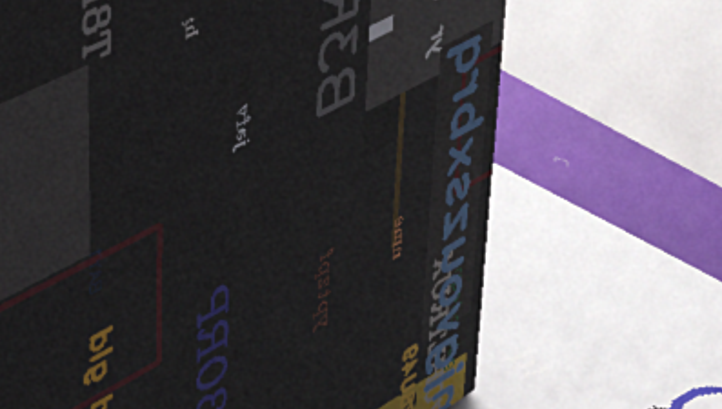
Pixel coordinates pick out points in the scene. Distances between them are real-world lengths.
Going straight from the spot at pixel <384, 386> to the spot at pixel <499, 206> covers 4 inches.
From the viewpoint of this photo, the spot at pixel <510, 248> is 23 inches away.
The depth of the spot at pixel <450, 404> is 21 inches.
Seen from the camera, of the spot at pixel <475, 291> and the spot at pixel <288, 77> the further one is the spot at pixel <475, 291>.
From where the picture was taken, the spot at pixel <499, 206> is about 24 inches away.
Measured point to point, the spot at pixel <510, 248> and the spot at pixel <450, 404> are 3 inches apart.
